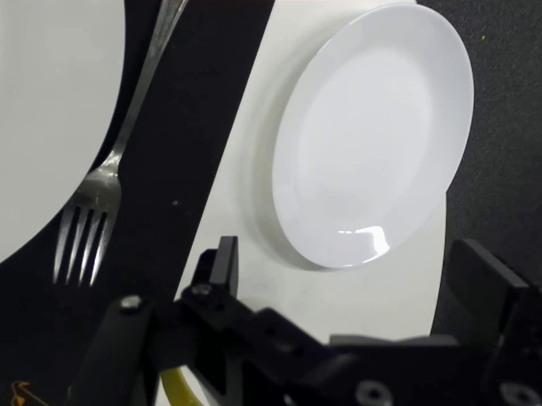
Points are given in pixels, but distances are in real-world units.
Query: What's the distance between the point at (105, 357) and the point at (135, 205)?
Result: 137 mm
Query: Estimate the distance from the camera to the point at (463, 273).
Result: 151 mm
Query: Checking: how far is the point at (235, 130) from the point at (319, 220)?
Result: 105 mm
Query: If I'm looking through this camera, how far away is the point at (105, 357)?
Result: 87 mm
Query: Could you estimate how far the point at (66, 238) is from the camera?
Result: 197 mm
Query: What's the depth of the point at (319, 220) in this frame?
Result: 297 mm
